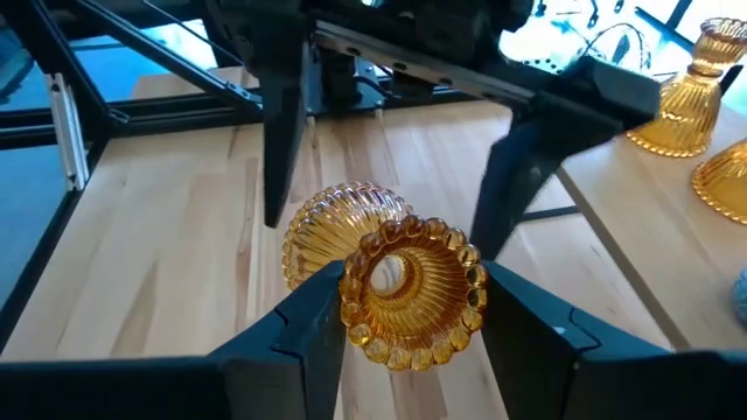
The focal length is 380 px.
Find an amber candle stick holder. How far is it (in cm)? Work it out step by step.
Location: (413, 320)
Edges: (343, 322), (437, 218)
Span in pixels = √((437 - 343)² + (322 - 218)²) = 140 px
True span ≈ 3.5 cm
Depth = focal length · true span / span in pixels = 380 · 3.5 / 140 = 9.5 cm
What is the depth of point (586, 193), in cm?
28.8
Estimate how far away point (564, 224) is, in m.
0.457
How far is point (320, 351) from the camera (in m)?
0.072
